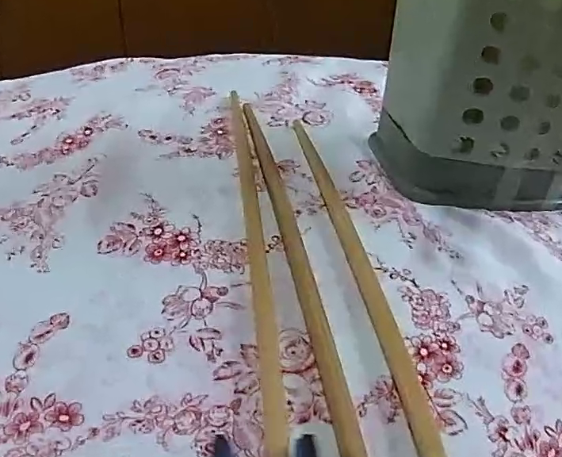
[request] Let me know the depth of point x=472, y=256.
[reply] 19.0 centimeters
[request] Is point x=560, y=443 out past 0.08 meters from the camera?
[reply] Yes
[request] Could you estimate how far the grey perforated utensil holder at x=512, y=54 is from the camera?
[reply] 17.0 centimeters
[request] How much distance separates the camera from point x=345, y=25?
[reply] 132.7 centimeters
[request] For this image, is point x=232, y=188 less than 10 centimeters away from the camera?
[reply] No
